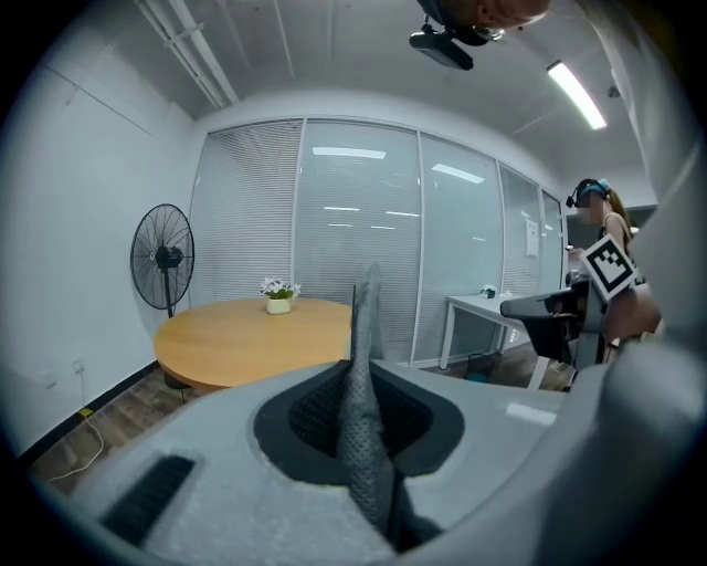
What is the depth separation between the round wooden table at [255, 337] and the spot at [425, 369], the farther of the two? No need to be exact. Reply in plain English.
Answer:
Depth-wise, the spot at [425, 369] exceeds the round wooden table at [255, 337] by 0.9 m.
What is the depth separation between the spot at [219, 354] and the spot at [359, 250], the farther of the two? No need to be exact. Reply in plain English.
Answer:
Depth-wise, the spot at [359, 250] exceeds the spot at [219, 354] by 1.0 m.
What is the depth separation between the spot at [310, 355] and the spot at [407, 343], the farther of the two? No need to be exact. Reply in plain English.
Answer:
Depth-wise, the spot at [407, 343] exceeds the spot at [310, 355] by 1.0 m.
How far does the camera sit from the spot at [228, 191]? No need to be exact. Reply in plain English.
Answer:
The camera is separated from the spot at [228, 191] by 1.2 m.
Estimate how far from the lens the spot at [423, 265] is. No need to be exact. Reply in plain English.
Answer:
Seen from the camera, the spot at [423, 265] lies at a depth of 1.4 m.
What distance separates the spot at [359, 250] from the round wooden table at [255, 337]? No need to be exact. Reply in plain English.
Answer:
Between the spot at [359, 250] and the round wooden table at [255, 337], the distance is 1.0 m.
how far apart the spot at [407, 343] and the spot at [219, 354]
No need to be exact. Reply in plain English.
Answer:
The spot at [407, 343] and the spot at [219, 354] sit about 1.5 m from each other.
